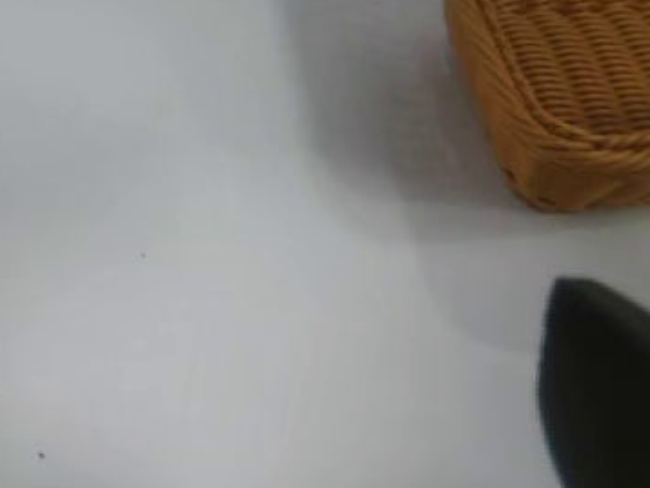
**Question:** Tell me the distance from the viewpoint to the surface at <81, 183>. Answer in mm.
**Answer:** 435 millimetres

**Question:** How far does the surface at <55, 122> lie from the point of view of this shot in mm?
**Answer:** 452 millimetres

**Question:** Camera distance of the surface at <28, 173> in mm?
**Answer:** 434 millimetres

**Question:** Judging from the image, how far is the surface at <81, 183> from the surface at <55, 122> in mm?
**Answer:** 40 millimetres

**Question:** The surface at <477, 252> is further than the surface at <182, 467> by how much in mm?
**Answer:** 69 millimetres

